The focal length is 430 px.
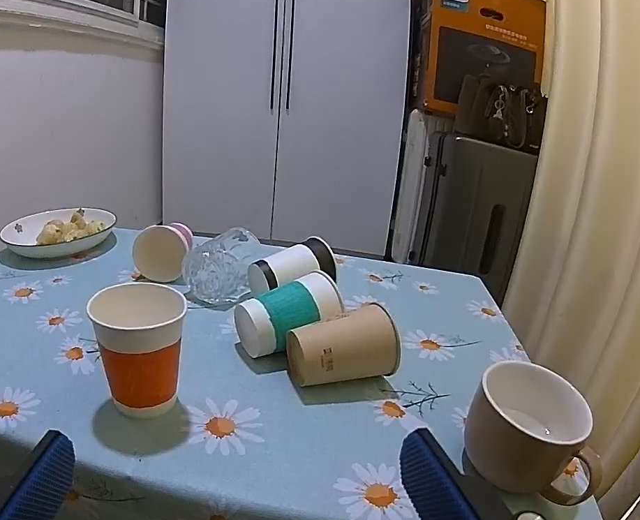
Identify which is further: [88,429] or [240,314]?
[240,314]

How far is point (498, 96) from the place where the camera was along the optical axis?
1.19 meters

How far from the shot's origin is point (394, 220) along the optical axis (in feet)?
5.95

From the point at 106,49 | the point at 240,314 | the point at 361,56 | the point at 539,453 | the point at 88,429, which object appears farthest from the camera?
the point at 361,56

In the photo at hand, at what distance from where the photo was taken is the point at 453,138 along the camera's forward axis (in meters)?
1.23

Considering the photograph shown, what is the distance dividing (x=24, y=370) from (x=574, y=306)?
1252mm

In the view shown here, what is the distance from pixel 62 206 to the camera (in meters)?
1.12

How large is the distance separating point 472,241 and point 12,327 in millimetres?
1237

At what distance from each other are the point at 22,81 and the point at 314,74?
43.27 inches

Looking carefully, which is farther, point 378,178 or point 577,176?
point 378,178

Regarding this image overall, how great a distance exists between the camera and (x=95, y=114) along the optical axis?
1235 millimetres

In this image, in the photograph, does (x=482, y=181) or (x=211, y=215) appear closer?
(x=482, y=181)

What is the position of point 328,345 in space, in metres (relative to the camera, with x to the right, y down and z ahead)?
(0.008, 0.071, 0.356)

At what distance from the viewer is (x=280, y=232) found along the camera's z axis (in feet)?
6.10

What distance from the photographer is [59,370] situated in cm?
33.3

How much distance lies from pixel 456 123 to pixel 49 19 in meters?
1.27

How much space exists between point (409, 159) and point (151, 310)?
150.6cm

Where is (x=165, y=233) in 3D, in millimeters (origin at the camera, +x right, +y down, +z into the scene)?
(-194, -37, 519)

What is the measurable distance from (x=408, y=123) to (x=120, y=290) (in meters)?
1.57

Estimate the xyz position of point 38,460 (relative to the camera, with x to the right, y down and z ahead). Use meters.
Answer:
(-0.066, 0.047, 0.077)

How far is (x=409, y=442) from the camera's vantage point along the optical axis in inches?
4.29

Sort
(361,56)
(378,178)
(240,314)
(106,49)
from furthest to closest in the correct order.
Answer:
(378,178)
(361,56)
(106,49)
(240,314)

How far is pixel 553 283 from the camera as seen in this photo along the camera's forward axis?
118.6cm
